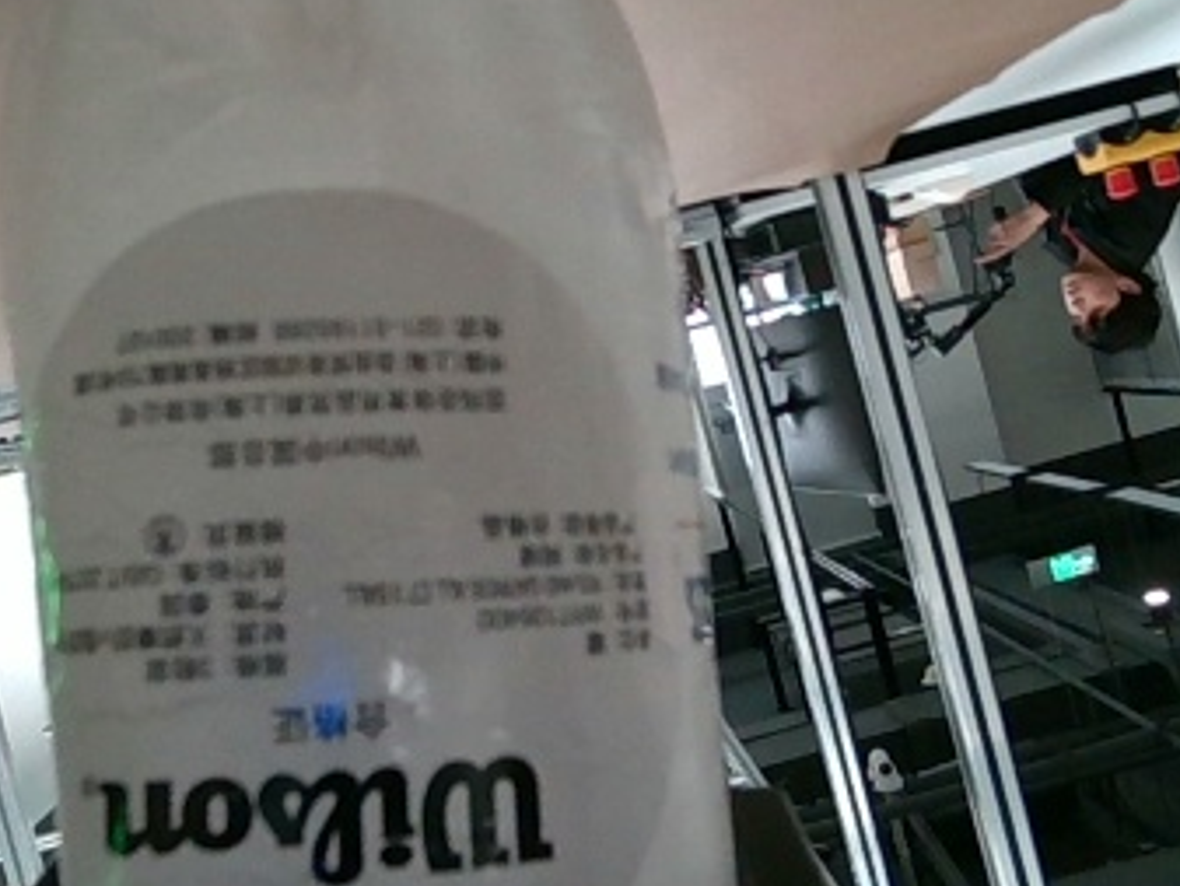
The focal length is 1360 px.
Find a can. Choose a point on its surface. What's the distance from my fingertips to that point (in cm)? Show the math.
Where the fingertips would meet: at (451, 885), depth ≈ 16.4 cm
Can: at (365, 670), depth ≈ 10.8 cm
Ahead = object depth - fingertip depth = 10.8 - 16.4 = -5.6 cm
Right of the fingertips ≈ -0.3 cm
Down from the fingertips ≈ -3.8 cm
Straight-line distance = √(ahead² + right² + down²) = √((-5.6)² + (-0.3)² + (-3.8)²) = 6.8 cm
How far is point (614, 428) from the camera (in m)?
0.12
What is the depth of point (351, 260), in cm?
11.4
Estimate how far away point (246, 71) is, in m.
0.12
